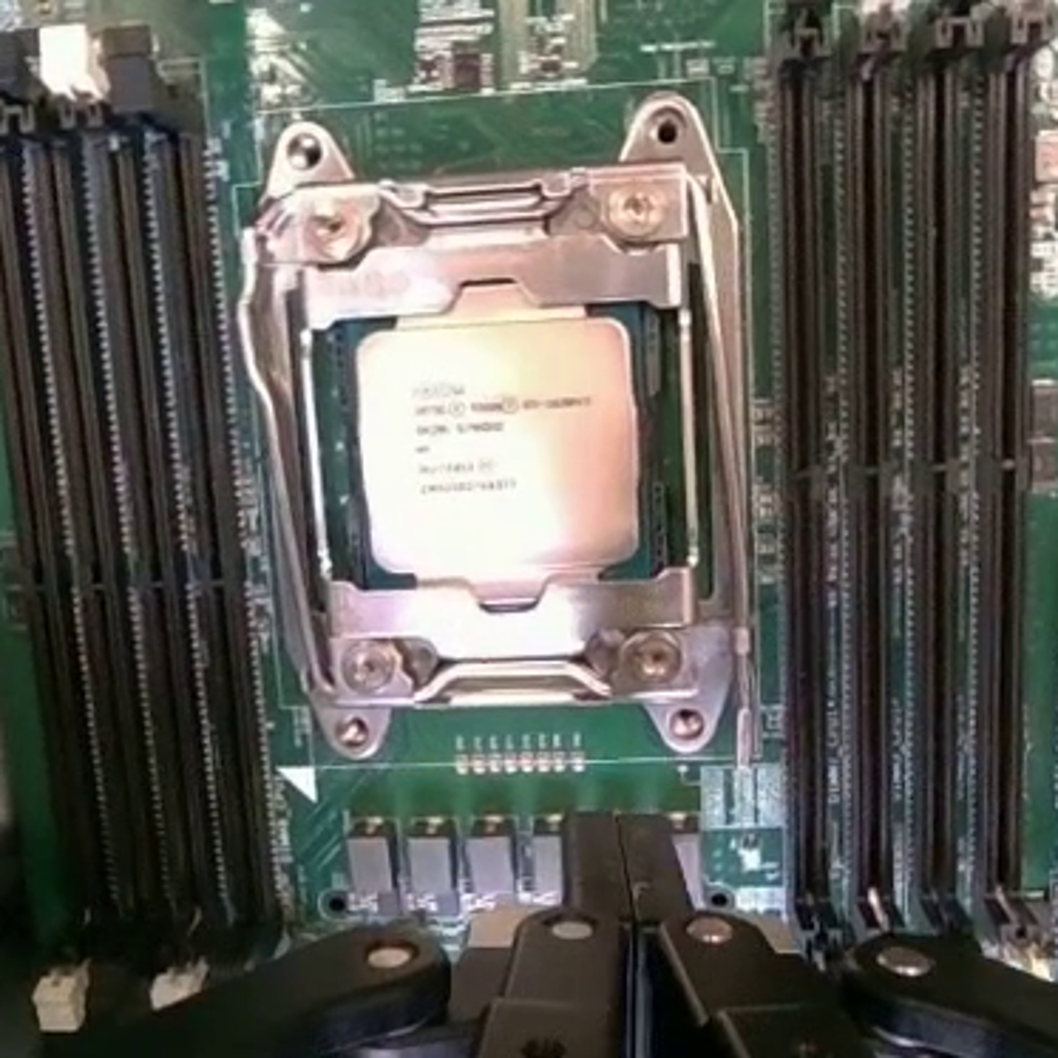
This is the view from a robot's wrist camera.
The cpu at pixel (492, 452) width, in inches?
The true width of the cpu at pixel (492, 452) is 1.7in.
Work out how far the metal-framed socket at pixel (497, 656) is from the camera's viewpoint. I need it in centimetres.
The metal-framed socket at pixel (497, 656) appears at a camera distance of 18.0cm.
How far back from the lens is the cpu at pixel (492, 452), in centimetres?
The estimated depth of the cpu at pixel (492, 452) from the camera is 17.2cm.
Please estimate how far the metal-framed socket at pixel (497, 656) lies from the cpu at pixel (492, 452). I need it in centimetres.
The metal-framed socket at pixel (497, 656) and the cpu at pixel (492, 452) are 3.3cm apart.
